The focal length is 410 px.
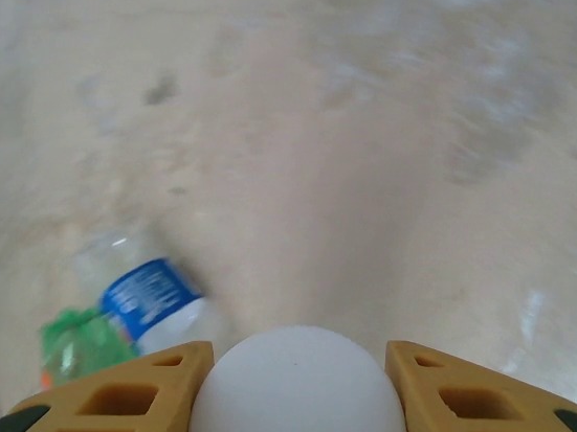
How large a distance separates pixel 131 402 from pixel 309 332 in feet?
0.114

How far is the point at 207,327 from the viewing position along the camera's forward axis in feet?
1.009

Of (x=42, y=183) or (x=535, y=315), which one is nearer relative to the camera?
(x=535, y=315)

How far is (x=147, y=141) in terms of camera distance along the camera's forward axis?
0.316 m

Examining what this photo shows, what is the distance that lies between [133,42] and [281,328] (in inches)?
11.70

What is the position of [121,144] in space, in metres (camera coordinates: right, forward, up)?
(-0.134, 0.333, 0.057)

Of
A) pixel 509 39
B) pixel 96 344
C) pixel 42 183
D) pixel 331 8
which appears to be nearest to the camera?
pixel 509 39

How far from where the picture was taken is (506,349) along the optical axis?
197mm

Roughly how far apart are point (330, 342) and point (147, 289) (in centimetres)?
21.8

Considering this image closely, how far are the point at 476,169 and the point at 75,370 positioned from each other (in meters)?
0.308

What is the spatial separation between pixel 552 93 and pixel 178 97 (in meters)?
0.228

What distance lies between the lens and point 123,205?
1.124 ft

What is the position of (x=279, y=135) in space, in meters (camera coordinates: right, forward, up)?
(-0.006, 0.251, 0.049)

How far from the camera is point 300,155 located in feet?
0.804

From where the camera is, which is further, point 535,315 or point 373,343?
point 373,343

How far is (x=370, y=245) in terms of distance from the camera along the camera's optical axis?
0.749 feet

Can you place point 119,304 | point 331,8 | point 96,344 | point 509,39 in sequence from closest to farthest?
1. point 509,39
2. point 331,8
3. point 119,304
4. point 96,344

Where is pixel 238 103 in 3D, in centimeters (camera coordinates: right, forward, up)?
(-3.2, 26.5, 7.3)

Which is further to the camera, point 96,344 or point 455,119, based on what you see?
point 96,344

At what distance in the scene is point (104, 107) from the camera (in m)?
0.340

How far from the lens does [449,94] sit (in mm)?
195

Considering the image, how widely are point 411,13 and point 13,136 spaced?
16.22 inches

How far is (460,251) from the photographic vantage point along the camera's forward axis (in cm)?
20.3
